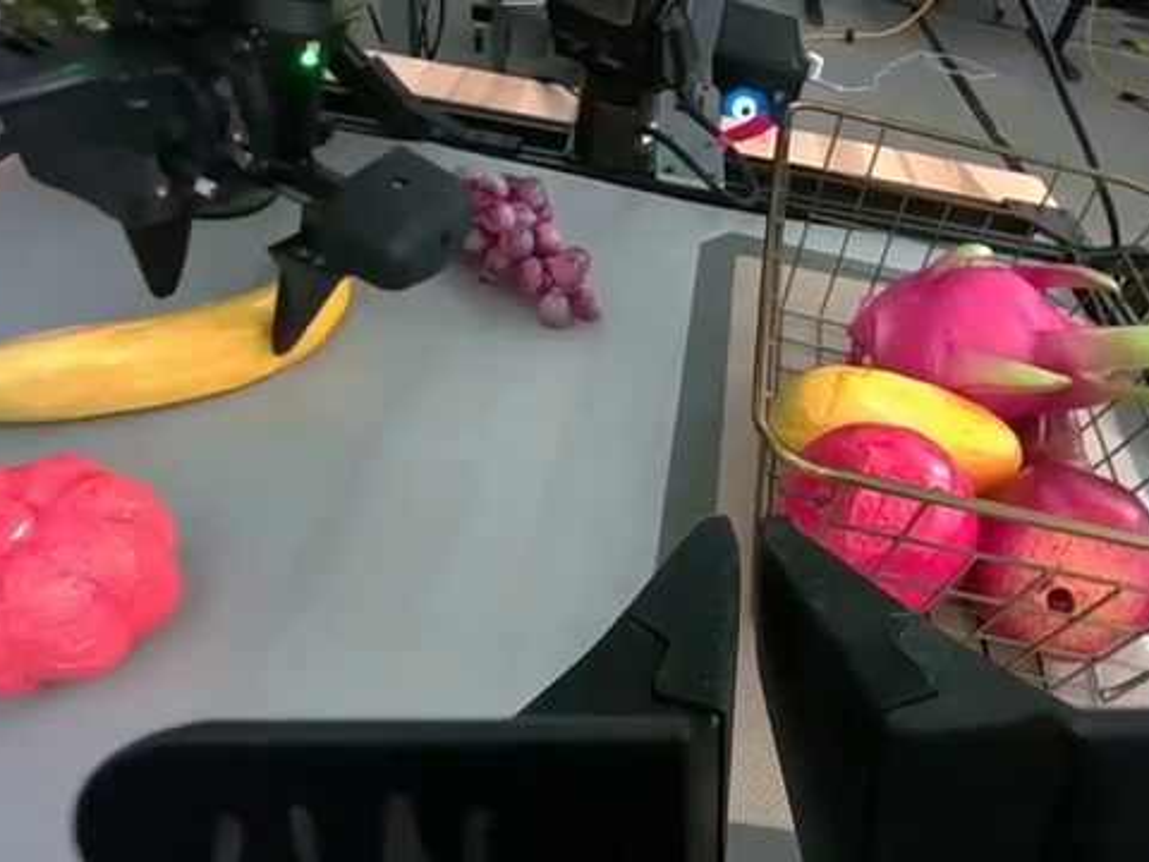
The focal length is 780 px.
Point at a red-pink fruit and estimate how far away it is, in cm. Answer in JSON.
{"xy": [877, 451], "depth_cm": 30.8}
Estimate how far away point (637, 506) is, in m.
0.364
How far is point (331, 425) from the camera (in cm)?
36.5
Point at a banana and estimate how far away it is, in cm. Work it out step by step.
Location: (101, 369)
Edges: (133, 322), (151, 406)
Apparent span = sqrt((151 - 133)**2 + (406 - 322)**2) = 86 px
Actual span ~ 3.7 cm
Depth = focal length * actual span / apparent span = 780 * 3.7 / 86 = 33.6 cm
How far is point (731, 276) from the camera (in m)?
0.513
